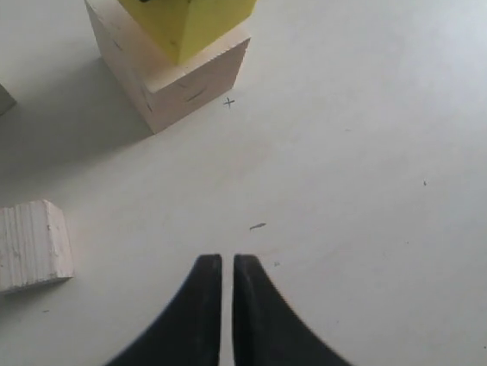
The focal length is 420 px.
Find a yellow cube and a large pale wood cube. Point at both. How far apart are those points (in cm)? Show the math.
Yellow cube: at (188, 17), depth ≈ 20.3 cm
Large pale wood cube: at (17, 244), depth ≈ 26.1 cm
Difference in the image plane ≈ 16.0 cm
Depth difference = 26.1 − 20.3 = 5.8 cm
Distance = √(difference in the image plane² + depth difference²) = √(16.0² + 5.8²) = 17.0 cm
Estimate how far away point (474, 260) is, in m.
0.355
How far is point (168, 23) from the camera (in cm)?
21.6
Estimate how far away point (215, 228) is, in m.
0.330
